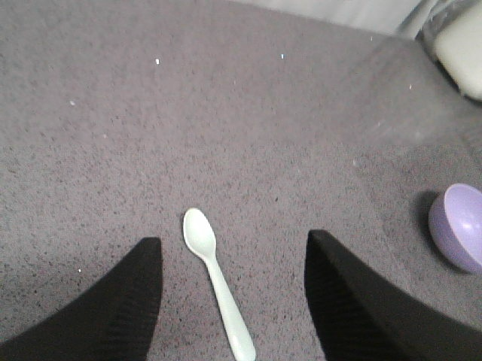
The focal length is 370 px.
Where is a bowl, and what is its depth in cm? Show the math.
Location: (456, 210)
Edge pixels: (455, 184), (455, 264)
Size in the image = 264 − 184 = 80 px
Real size ≈ 11.3 cm
Distance = focal length × real size / size in the image = 370 × 11.3 / 80 = 52.3 cm
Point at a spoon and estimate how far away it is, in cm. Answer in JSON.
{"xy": [199, 238], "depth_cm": 39.0}
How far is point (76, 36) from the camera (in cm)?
47.4
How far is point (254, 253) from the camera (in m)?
0.421
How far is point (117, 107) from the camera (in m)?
0.445
